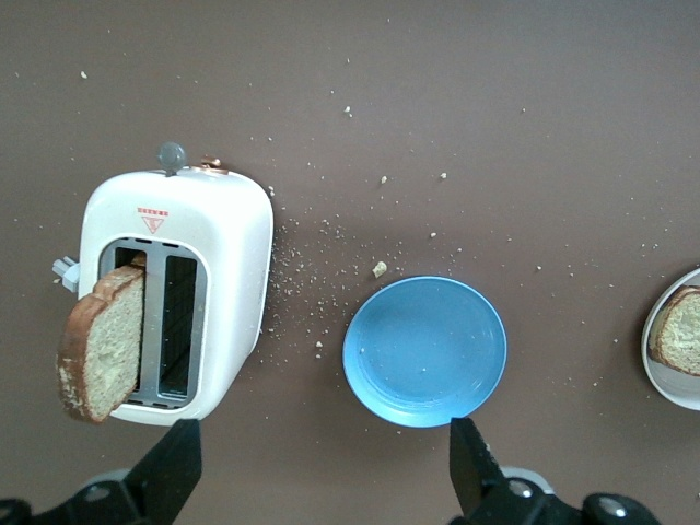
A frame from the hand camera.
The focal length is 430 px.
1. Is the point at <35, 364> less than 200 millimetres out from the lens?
no
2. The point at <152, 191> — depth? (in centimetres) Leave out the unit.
32.6
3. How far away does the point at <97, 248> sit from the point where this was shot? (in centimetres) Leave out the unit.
33.5
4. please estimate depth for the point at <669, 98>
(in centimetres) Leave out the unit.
46.5
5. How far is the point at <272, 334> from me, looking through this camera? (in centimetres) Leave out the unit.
52.6
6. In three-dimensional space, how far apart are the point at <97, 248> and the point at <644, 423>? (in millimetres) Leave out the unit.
674
